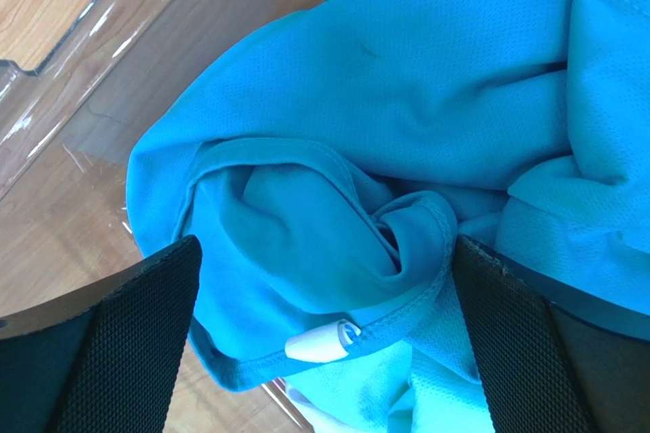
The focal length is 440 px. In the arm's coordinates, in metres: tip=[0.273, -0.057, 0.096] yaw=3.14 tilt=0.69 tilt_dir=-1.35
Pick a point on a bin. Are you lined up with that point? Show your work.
Bin: at (3, 181)
Spot straight below the gripper: (329, 238)
Gap right in the picture ≈ -0.225 m
Gap up in the picture ≈ -0.001 m
Picture right, in the arm's axes = (cos(yaw), sin(yaw)) = (cos(3.14), sin(3.14)) = (-1.000, 0.002)
Picture up, in the arm's axes = (-sin(yaw), cos(yaw)) = (-0.002, -1.000)
Move = gap right × picture right + gap up × picture up = -0.225 × (-1.000, 0.002) + (-0.001) × (-0.002, -1.000) = (0.225, 0.001) m
New position = tip + move = (0.273, -0.057) + (0.225, 0.001) = (0.498, -0.056) m
Distance to move = √(0.225² + 0.001²) = 0.225 m
Lined up (within 0.02 m)? 0.225 ≥ 0.02, so no
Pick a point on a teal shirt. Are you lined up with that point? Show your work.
Teal shirt: at (390, 119)
Spot straight below the gripper: (329, 238)
Gap right in the picture ≈ 0.019 m
Gap up in the picture ≈ 0.039 m
Picture right, in the arm's axes = (cos(yaw), sin(yaw)) = (cos(3.14), sin(3.14)) = (-1.000, 0.002)
Picture up, in the arm's axes = (-sin(yaw), cos(yaw)) = (-0.002, -1.000)
Move = gap right × picture right + gap up × picture up = 0.019 × (-1.000, 0.002) + 0.039 × (-0.002, -1.000) = (-0.019, -0.039) m
New position = tip + move = (0.273, -0.057) + (-0.019, -0.039) = (0.254, -0.096) m
Distance to move = √((-0.019)² + (-0.039)²) = 0.043 m
Lined up (within 0.02 m)? 0.043 ≥ 0.02, so no
